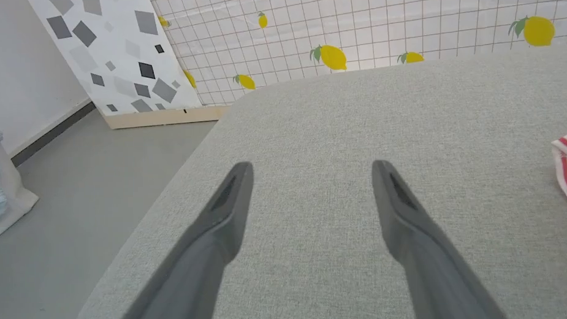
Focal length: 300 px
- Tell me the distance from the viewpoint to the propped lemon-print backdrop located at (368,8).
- About 86.0 cm.
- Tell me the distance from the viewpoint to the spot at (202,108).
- About 127.1 cm.
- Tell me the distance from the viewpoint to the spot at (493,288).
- About 17.9 cm.
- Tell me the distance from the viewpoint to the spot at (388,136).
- About 31.0 cm.
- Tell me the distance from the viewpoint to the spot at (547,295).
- About 16.7 cm.
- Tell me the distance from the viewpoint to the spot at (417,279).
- About 7.1 cm.
